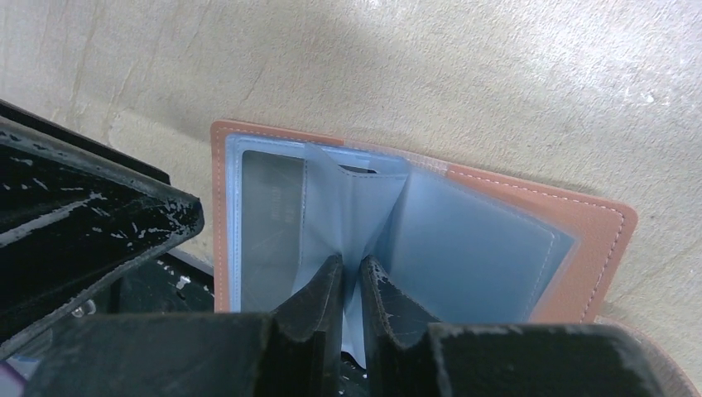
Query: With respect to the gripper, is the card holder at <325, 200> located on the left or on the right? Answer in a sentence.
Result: For the card holder at <325, 200>, it's left.
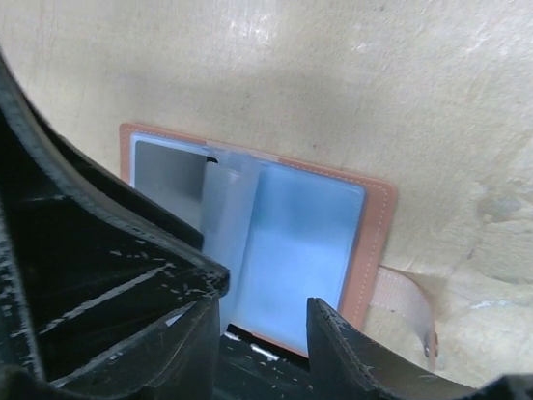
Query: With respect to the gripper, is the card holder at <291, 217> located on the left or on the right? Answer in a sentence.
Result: For the card holder, it's right.
